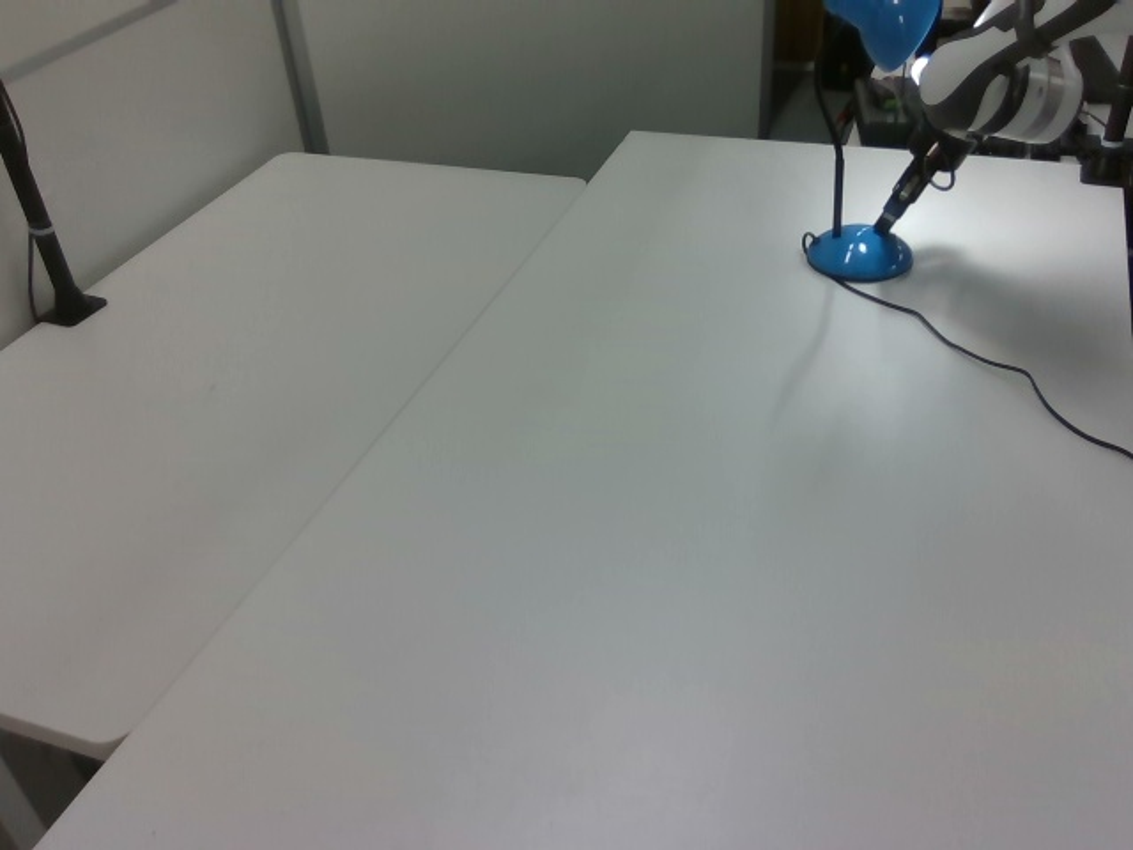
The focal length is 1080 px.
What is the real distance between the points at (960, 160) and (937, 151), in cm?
3.5
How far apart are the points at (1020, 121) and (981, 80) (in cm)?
8.2
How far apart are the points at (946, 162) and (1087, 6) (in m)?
0.333
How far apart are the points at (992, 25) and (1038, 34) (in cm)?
6.5
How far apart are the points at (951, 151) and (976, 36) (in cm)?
21.4
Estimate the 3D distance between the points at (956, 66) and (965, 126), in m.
0.068
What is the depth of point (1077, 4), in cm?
101.8
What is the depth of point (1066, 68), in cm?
116.6
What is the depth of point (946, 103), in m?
1.155
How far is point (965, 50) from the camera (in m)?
1.132
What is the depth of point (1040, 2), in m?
1.054
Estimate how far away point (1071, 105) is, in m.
1.168
